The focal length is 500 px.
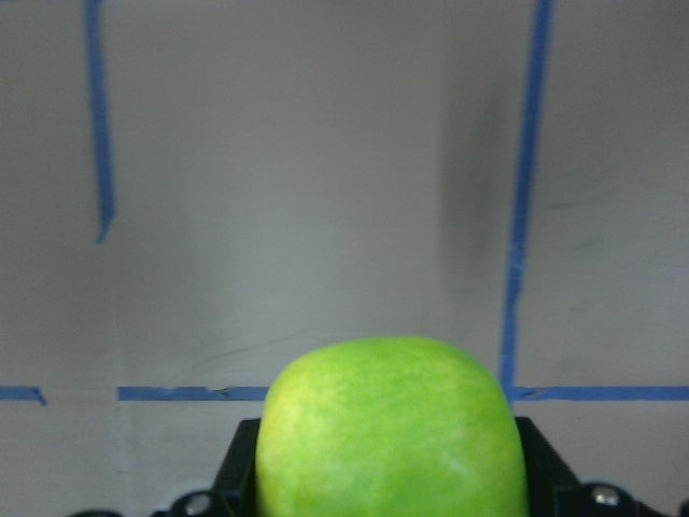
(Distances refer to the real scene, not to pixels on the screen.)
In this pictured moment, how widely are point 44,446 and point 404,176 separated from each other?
29.8 cm

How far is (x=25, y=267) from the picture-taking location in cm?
30.5

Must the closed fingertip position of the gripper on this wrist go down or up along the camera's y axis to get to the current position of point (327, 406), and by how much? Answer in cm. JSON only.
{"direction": "up", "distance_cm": 2.2}

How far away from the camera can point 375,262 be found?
299 millimetres

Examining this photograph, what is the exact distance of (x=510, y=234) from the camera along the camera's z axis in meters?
0.29

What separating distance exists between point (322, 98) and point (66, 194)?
0.530 feet

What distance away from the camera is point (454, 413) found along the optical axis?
124 millimetres

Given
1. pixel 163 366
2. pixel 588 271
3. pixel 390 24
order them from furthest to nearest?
pixel 163 366, pixel 588 271, pixel 390 24

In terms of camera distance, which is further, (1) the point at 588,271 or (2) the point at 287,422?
(1) the point at 588,271

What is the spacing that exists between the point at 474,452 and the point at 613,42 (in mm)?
246

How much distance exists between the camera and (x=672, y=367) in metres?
0.31

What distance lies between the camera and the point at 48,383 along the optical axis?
32.3 centimetres

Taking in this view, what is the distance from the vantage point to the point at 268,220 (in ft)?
0.97

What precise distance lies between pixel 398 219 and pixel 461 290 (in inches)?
2.29

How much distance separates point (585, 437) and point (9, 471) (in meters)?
0.39

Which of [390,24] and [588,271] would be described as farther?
[588,271]

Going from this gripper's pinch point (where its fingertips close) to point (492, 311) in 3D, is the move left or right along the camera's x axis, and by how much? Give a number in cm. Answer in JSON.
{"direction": "right", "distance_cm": 7.6}

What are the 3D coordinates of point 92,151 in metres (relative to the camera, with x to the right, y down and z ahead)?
(-0.150, -0.060, 0.287)

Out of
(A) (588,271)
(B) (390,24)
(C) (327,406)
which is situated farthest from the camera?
(A) (588,271)

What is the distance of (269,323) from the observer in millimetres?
310

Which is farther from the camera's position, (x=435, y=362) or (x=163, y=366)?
(x=163, y=366)

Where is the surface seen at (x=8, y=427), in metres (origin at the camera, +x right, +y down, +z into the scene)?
(-0.230, 0.115, 0.331)

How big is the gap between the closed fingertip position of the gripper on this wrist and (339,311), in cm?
15.0

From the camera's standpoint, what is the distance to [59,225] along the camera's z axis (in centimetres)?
29.8

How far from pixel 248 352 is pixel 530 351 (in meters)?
0.18

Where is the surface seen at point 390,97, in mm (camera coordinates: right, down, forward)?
(22, -87, 276)

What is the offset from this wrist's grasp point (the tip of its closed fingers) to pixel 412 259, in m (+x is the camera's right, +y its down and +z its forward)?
(0.026, -0.058, 0.138)
